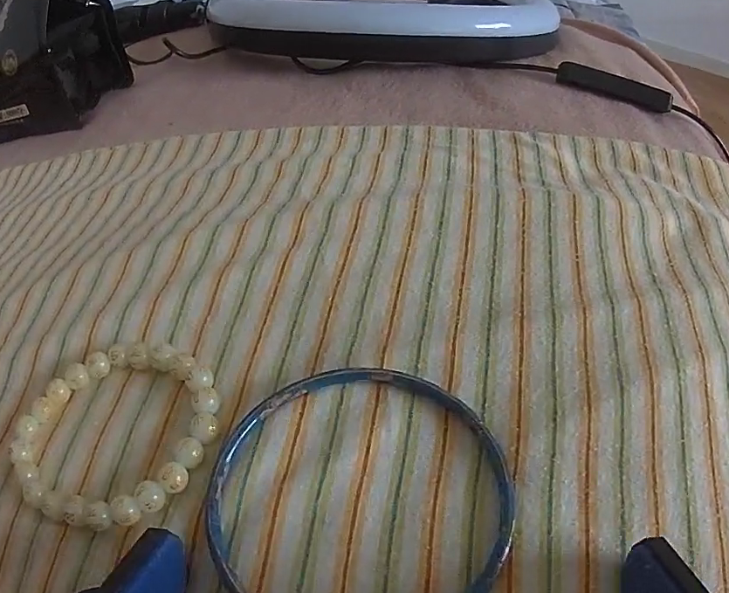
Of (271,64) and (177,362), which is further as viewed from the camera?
(271,64)

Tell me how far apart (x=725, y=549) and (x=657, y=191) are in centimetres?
14.6

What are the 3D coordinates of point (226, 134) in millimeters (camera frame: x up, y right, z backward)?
(77, -64, -238)

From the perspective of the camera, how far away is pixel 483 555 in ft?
0.347

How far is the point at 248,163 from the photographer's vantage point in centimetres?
21.6

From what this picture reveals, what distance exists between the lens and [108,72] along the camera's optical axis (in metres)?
0.297

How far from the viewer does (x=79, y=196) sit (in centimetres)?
21.4

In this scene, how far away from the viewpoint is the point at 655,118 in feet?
0.864

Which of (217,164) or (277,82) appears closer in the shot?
(217,164)

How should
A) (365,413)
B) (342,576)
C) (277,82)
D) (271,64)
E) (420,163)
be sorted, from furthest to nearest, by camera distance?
(271,64) → (277,82) → (420,163) → (365,413) → (342,576)

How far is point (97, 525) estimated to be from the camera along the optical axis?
0.362ft

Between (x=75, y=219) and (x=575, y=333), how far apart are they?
19.4 centimetres

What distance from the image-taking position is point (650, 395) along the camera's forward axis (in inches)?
5.07

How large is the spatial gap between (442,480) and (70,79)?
0.297 m

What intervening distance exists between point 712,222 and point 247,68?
26.9cm

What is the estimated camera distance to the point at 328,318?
15.3cm

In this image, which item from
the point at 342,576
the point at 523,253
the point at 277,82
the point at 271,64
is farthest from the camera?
the point at 271,64

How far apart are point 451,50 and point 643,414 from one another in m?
0.230

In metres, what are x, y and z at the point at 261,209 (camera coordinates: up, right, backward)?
(0.032, -0.037, -0.190)

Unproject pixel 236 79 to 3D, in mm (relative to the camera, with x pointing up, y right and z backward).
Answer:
(132, -77, -299)

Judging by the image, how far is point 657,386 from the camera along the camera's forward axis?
0.428 feet

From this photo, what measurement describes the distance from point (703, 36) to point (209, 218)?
163.3 centimetres

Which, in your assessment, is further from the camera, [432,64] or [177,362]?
[432,64]
